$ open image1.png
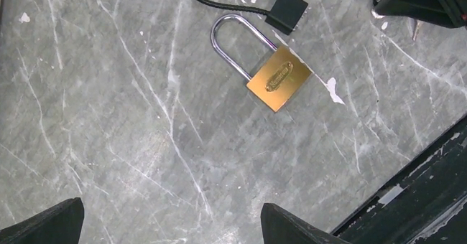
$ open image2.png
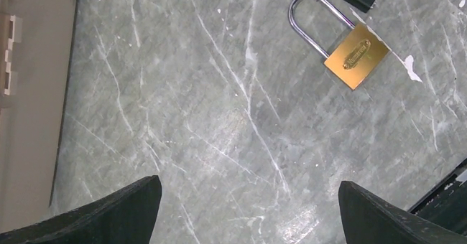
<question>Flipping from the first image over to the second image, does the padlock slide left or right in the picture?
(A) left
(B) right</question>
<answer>(B) right</answer>
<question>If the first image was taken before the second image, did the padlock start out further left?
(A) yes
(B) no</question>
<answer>(A) yes</answer>
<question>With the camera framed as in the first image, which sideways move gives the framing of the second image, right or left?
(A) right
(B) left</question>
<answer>(B) left</answer>
